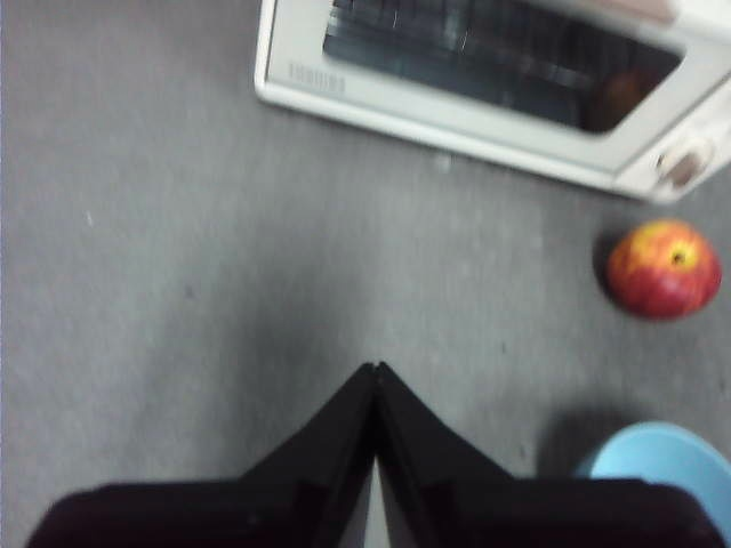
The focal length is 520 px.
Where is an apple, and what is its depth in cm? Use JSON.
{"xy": [661, 268], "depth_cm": 38.5}
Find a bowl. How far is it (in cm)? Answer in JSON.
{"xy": [668, 459], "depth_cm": 32.5}
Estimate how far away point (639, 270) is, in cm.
39.4
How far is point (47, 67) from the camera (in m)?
0.371
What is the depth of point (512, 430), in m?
0.347
